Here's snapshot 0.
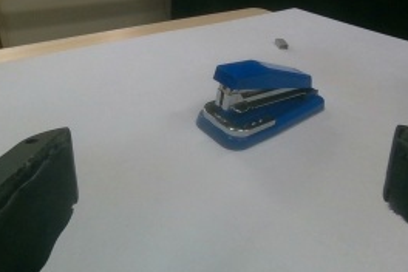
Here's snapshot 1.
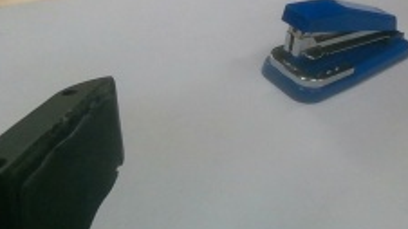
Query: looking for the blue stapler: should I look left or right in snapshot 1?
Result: right
